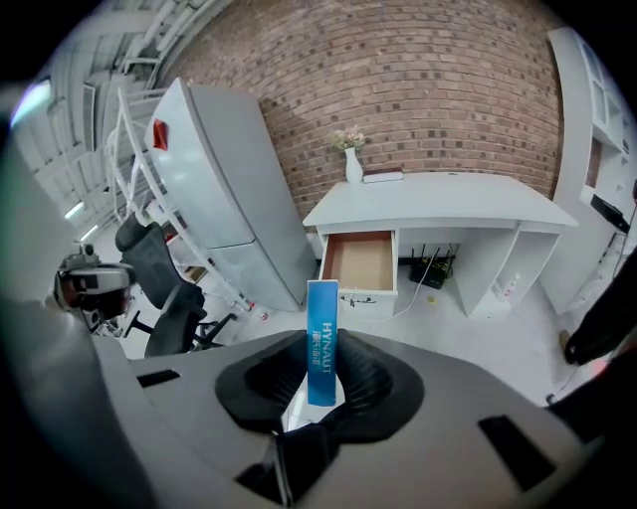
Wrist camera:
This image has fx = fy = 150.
The segment joining the slim blue box seen at (322, 318) and point (222, 262) has a length of 119.5 centimetres.
In the comparison between the slim blue box seen at (322, 318) and point (293, 158), the closer to the camera is the slim blue box seen at (322, 318).
The z-distance from the camera to point (317, 179) is 112.0 centimetres.
The actual distance between point (317, 179) and point (267, 319) is close to 126.2 centimetres.
The distance between the lens and point (331, 314) is 10.0 centimetres.
